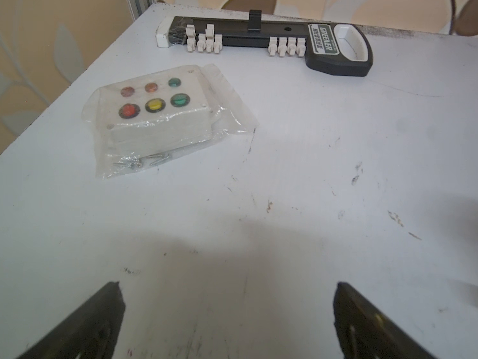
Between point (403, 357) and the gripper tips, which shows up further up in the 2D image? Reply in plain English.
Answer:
The gripper tips are further up in the 2D image.
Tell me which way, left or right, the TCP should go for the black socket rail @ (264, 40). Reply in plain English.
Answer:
Right.
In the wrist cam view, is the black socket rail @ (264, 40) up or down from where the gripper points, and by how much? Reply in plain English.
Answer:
Shift 4.1 in up to line up.
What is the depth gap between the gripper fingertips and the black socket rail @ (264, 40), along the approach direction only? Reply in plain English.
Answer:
About 10.4 in along the axis.
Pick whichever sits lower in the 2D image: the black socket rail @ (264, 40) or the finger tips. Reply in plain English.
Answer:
In the 2D image, the finger tips appear lower than the black socket rail @ (264, 40).
